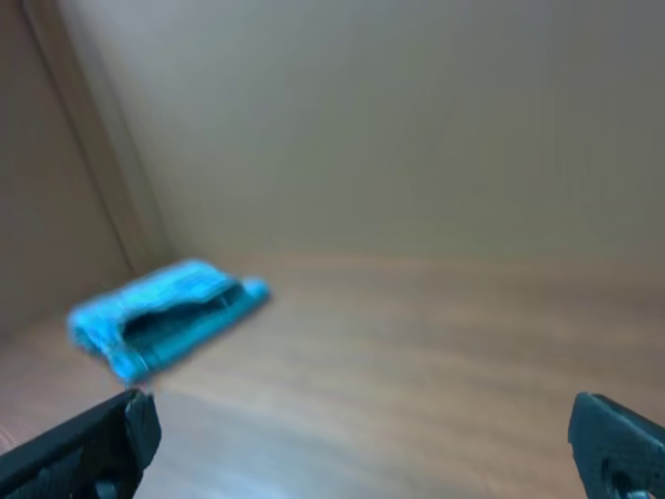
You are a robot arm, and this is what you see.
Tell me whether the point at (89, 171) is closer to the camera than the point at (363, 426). no
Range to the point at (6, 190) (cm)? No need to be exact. 83 cm
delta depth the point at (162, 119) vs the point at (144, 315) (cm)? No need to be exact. 29 cm
